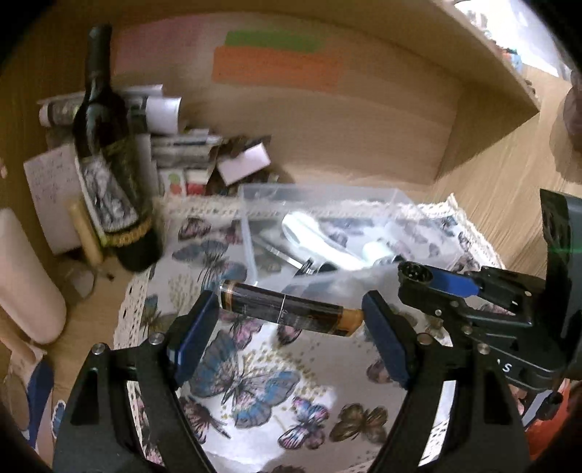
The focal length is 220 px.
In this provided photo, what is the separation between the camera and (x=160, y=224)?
0.907 ft

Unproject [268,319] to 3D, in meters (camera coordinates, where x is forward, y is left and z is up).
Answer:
(0.113, 0.012, -0.045)

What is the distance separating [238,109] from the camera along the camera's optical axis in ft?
1.03

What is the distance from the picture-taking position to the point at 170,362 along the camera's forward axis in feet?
0.20

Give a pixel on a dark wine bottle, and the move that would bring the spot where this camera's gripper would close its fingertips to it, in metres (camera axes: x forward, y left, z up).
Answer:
(109, 164), offset (0.019, 0.169, 0.101)

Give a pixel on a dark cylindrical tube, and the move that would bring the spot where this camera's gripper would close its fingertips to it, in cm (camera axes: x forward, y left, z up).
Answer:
(287, 313), offset (-1.9, 0.2, -0.6)

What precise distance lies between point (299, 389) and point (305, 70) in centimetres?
42.1

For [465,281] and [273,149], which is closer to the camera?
[465,281]

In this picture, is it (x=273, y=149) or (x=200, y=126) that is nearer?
(x=200, y=126)

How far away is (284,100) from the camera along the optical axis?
320mm

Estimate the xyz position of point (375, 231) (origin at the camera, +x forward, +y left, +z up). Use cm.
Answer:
(36.6, -14.5, 0.7)

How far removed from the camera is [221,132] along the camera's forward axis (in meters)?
0.33

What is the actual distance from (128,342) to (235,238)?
192mm

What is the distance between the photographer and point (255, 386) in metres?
0.16

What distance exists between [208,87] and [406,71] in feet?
1.19

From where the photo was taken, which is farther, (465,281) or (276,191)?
(276,191)

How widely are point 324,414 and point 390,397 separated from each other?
2.65 inches

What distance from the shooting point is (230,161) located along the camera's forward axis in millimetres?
297

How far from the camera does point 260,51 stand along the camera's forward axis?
0.839 ft
